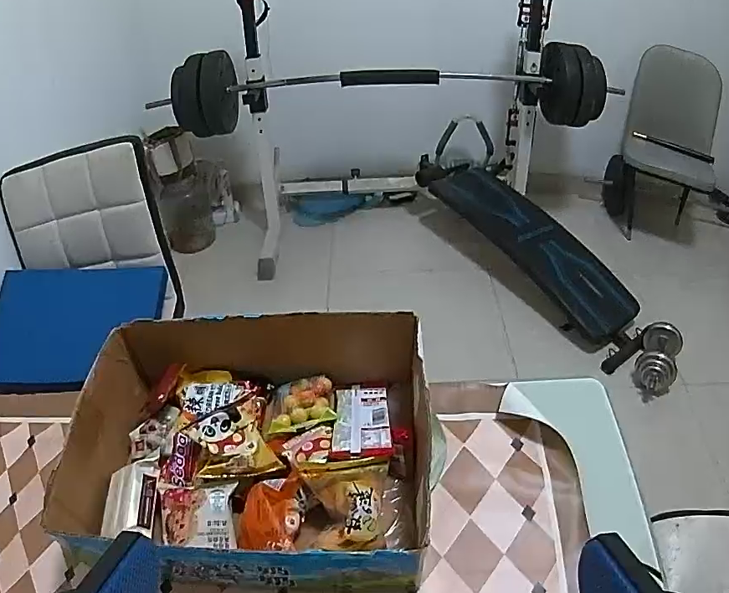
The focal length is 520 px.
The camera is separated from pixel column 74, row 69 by 1.32 m.
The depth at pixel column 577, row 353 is 1.59 m.
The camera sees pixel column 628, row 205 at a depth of 2.03 m.
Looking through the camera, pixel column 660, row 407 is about 1.41 m away.
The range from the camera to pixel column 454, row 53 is 1.91 m.
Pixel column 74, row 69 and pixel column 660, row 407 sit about 2.11 m from each other.
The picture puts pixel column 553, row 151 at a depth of 2.25 m.
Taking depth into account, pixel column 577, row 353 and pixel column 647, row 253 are 0.78 m apart.
